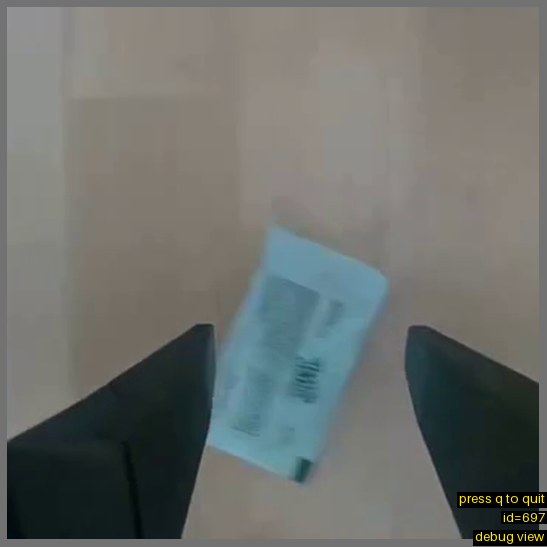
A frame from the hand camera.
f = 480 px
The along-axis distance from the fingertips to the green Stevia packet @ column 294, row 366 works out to 0.5 in.
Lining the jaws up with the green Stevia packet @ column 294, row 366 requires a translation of 0.2 in left and 0.4 in down.
